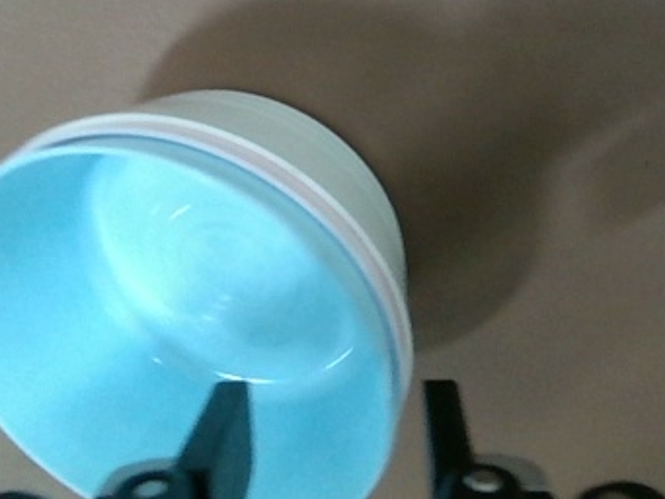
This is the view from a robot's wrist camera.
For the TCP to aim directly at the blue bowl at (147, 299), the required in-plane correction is 2 in to the left and 0 in up.
